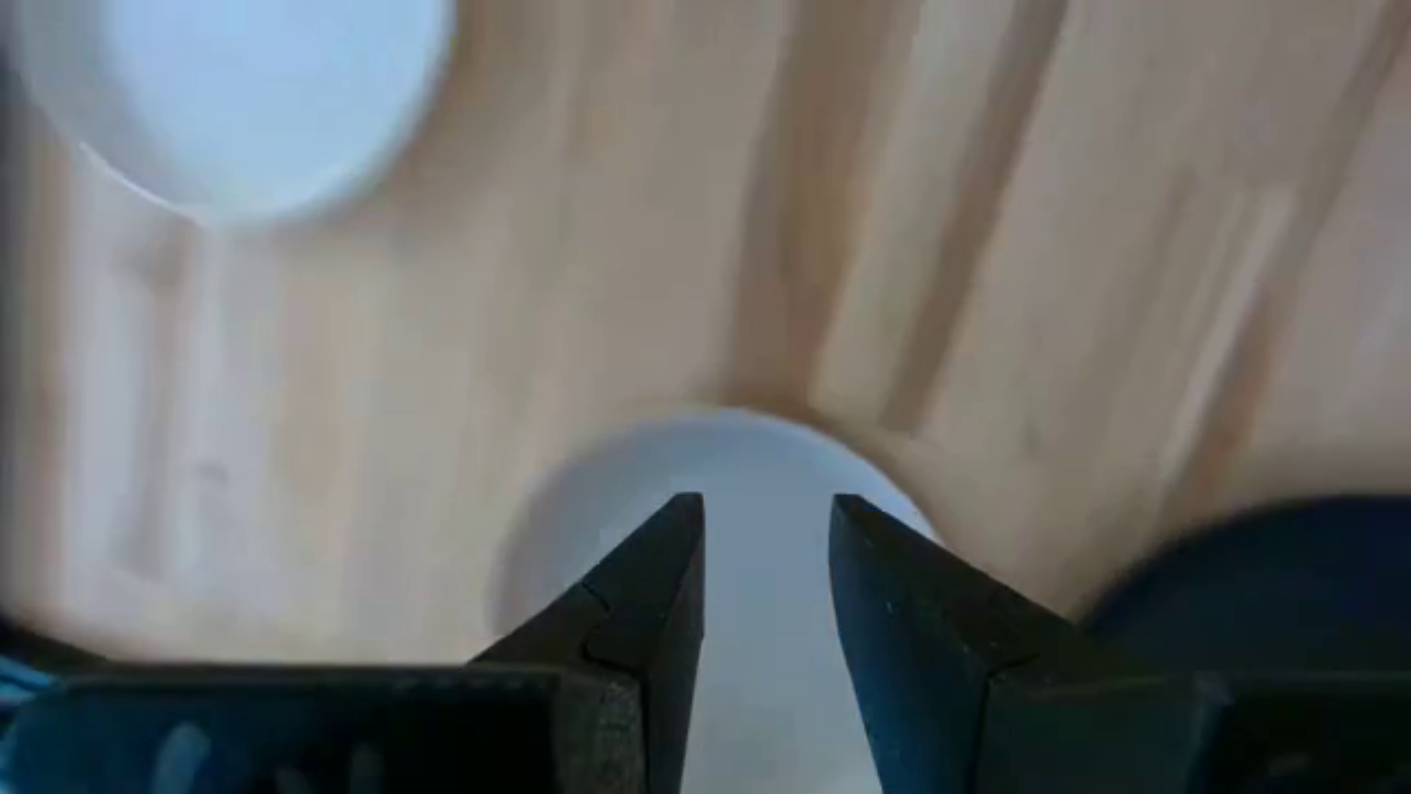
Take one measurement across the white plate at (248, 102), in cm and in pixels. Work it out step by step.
Real size ≈ 15.2 cm
Edge pixels: (47, 112), (424, 112)
Size in pixels = 424 - 47 = 377 px
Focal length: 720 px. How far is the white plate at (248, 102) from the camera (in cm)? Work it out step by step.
Distance from the camera = focal length * real size / size in pixels = 720 * 15.2 / 377 = 29.0 cm
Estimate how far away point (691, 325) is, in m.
0.273
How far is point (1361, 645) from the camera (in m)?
0.249
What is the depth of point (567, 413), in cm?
28.8
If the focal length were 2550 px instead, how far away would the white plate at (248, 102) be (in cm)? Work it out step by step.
Distance from the camera = focal length * real size / size in pixels = 2550 * 15.2 / 377 = 102.8 cm
